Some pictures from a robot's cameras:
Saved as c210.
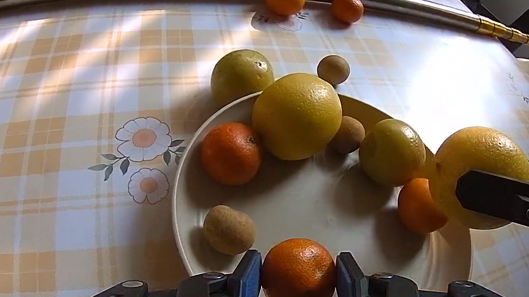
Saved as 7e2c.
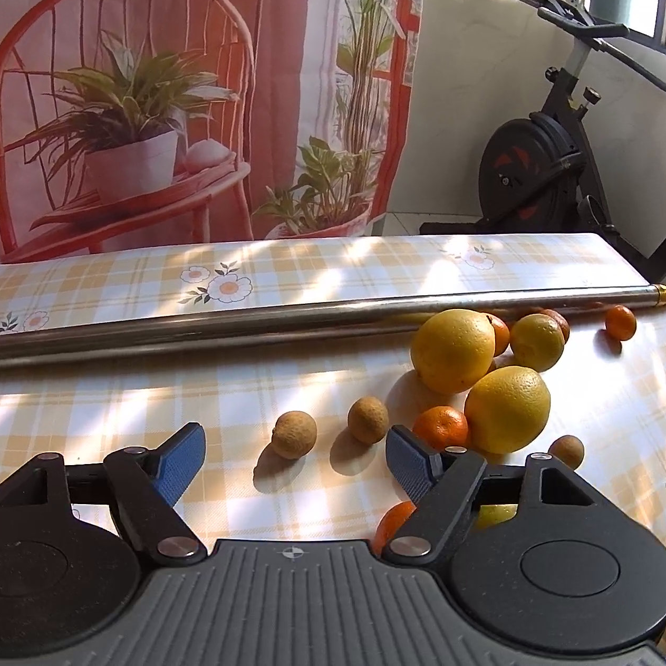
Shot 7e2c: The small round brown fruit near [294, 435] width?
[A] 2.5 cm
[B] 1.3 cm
A
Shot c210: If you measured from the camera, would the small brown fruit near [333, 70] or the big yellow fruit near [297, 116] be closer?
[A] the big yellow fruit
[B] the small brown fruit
A
